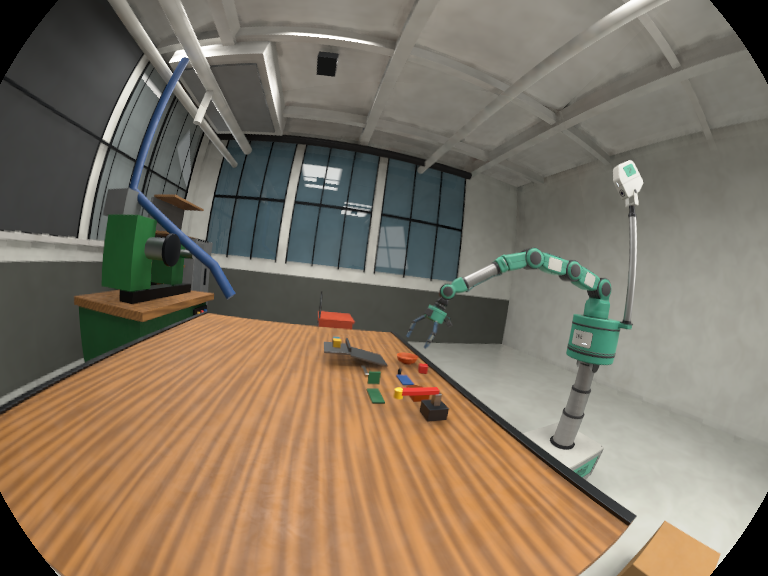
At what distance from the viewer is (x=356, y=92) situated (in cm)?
316.1

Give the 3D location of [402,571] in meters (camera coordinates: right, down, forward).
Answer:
(0.028, 0.425, 0.225)

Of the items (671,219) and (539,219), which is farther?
(539,219)

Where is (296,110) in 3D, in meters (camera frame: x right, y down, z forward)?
(-1.448, -2.938, 3.480)

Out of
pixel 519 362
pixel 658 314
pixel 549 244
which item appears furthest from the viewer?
pixel 549 244

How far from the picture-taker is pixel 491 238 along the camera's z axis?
5.66 metres

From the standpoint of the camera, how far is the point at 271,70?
224.5cm

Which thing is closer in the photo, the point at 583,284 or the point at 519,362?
the point at 583,284

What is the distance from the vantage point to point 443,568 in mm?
228

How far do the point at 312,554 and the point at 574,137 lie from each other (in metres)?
4.77

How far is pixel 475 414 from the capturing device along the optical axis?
0.79 metres

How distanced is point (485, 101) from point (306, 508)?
14.219 feet

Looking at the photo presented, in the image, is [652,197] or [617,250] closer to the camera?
[652,197]

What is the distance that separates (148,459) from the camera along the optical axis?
0.985 feet

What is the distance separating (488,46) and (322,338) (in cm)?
338.5

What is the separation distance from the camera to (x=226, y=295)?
6.510 ft

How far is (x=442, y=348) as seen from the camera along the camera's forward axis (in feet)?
16.61

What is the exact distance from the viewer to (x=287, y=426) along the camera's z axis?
1.984 ft

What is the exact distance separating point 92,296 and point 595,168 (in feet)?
23.58

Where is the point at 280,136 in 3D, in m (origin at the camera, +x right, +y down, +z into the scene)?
(-1.893, -2.771, 3.983)

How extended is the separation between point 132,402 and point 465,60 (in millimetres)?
3896

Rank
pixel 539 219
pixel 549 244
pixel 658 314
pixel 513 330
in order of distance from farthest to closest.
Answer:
pixel 513 330 → pixel 539 219 → pixel 549 244 → pixel 658 314

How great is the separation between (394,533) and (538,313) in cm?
562.7
